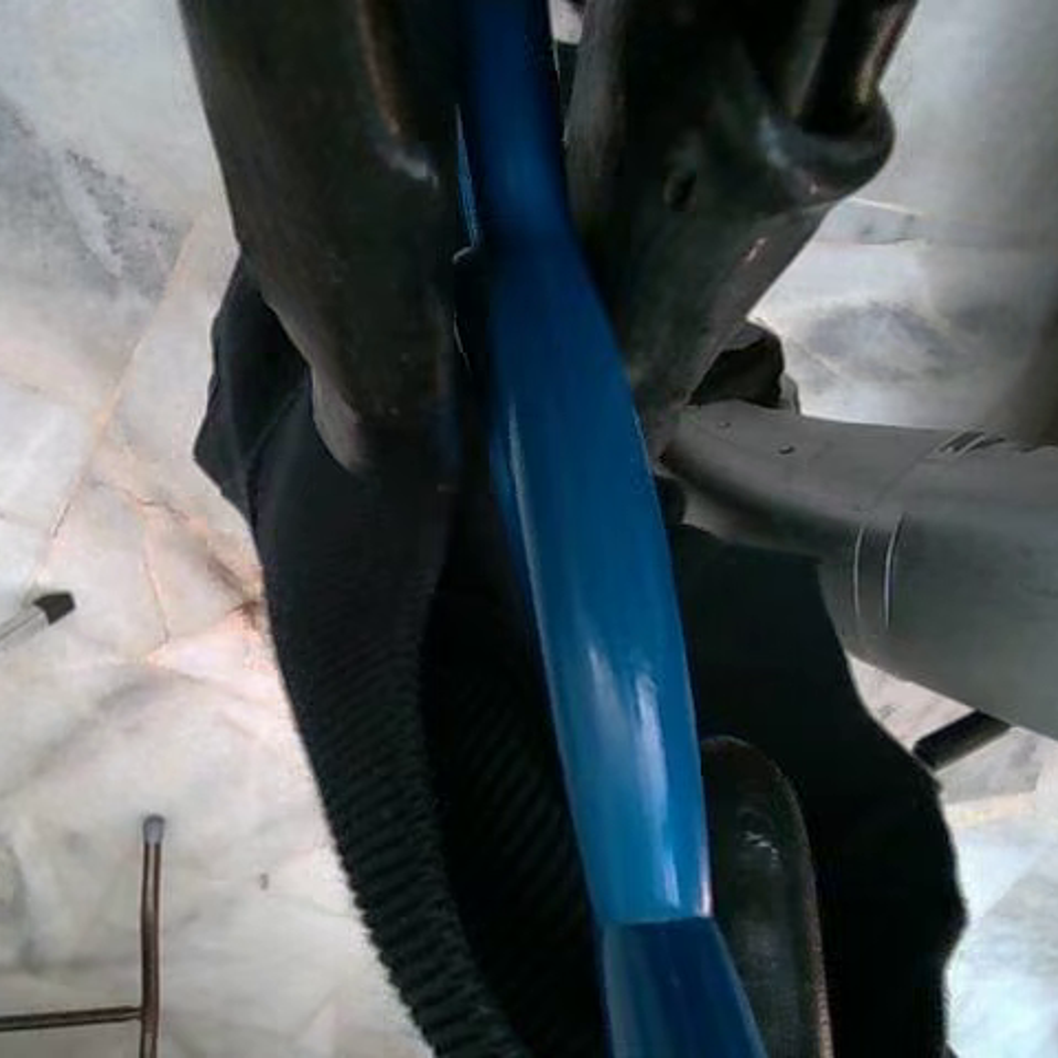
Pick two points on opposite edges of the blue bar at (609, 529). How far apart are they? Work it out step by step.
True size ≈ 1.1 cm
Edges: (514, 549), (663, 519)
Size in the image = √((663 - 514)² + (549 - 519)²) = 152 px
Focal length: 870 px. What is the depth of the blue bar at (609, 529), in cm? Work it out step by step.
Depth = focal length · true size / size in the image = 870 · 1.1 / 152 = 6.3 cm
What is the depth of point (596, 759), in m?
0.064
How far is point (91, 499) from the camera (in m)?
0.845
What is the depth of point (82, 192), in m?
0.706
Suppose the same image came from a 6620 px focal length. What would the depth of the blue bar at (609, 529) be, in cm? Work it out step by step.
Depth = focal length · true size / size in the image = 6620 · 1.1 / 152 = 47.9 cm
